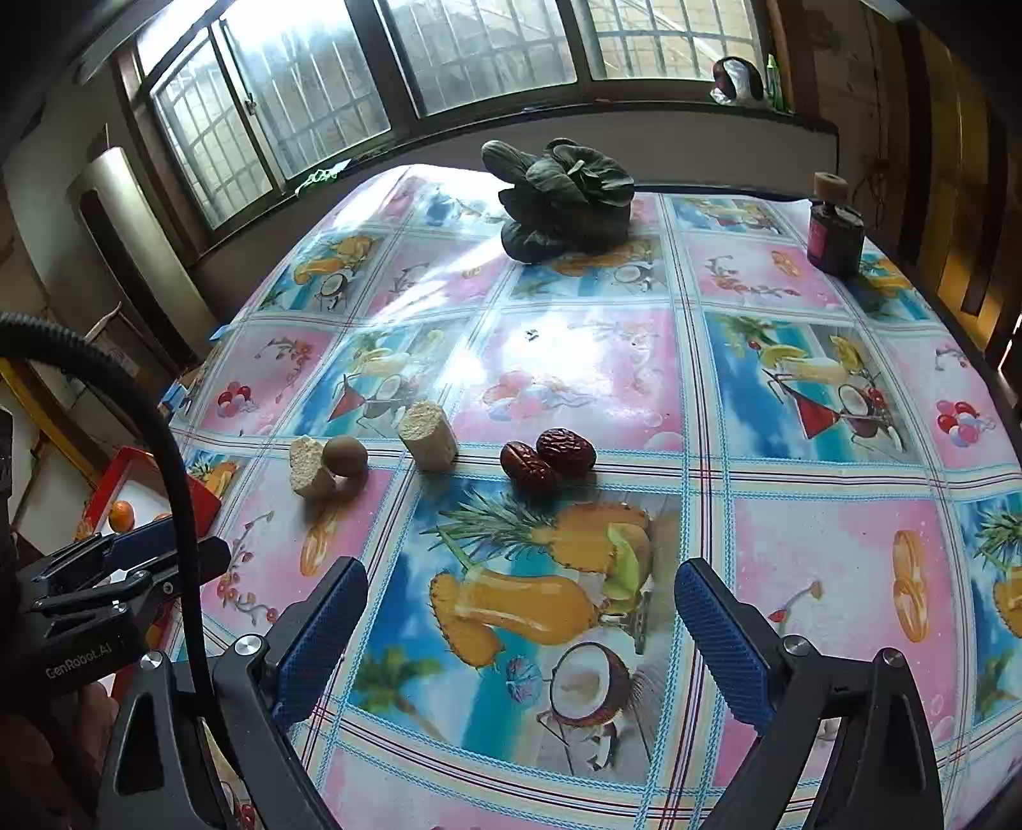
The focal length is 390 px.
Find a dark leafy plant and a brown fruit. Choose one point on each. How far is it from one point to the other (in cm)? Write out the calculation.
Dark leafy plant: at (569, 200), depth ≈ 30.4 cm
Brown fruit: at (566, 451), depth ≈ 17.6 cm
Difference in the image plane ≈ 23.3 cm
Depth difference = 30.4 − 17.6 = 12.8 cm
Straight-line distance = √(difference in the image plane² + depth difference²) = √(23.3² + 12.8²) = 26.6 cm
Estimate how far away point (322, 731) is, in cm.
12.9
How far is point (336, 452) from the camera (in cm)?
20.8
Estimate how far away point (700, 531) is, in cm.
15.3
